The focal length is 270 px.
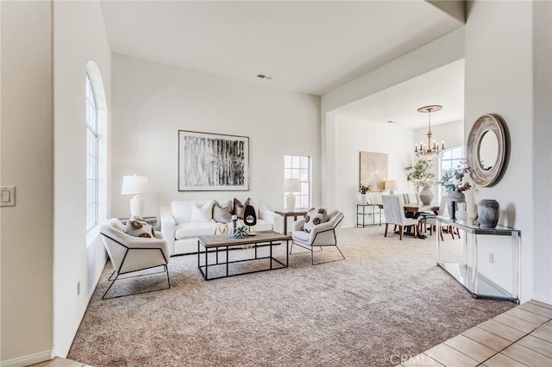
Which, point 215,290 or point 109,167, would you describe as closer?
point 215,290

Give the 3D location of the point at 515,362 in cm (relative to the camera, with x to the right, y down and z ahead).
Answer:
(156, 117, 173)

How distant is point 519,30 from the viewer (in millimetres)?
2752

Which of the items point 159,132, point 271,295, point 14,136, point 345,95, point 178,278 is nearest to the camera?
point 14,136

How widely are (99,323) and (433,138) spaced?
8867 mm

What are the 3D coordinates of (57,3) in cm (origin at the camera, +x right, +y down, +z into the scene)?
(-144, -118, 174)

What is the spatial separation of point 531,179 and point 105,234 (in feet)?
14.2

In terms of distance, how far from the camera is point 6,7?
1.58m

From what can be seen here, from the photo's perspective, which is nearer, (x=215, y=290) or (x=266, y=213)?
(x=215, y=290)

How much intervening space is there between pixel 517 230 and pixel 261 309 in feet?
8.91

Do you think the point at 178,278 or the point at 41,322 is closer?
the point at 41,322

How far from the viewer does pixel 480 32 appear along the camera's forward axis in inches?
132

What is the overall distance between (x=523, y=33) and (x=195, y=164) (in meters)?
5.07

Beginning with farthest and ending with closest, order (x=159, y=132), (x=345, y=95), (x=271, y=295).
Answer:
1. (x=345, y=95)
2. (x=159, y=132)
3. (x=271, y=295)

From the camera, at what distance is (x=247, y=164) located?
5922 mm

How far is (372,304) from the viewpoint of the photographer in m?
2.66

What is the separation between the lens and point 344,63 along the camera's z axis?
196 inches

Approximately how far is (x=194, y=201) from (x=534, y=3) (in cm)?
531

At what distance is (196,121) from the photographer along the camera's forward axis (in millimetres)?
5410

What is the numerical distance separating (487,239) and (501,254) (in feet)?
0.87

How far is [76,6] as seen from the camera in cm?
224

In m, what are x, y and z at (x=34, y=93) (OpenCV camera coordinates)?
(-1.48, -0.55, 1.62)

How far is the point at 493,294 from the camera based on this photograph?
2842 millimetres
